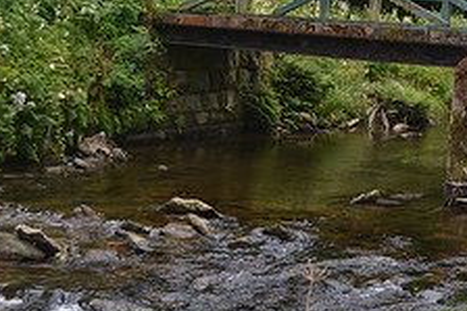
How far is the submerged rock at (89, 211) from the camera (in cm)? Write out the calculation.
Endpoints: (72, 209), (102, 216)
True span ≈ 39.1 cm
Span in the image = sqrt((102 - 72)^2 + (216 - 209)^2) = 31 px
Focal length ≈ 890 px
Depth = focal length * true span / span in the image = 890 * 39.1 / 31 = 1122.5 cm
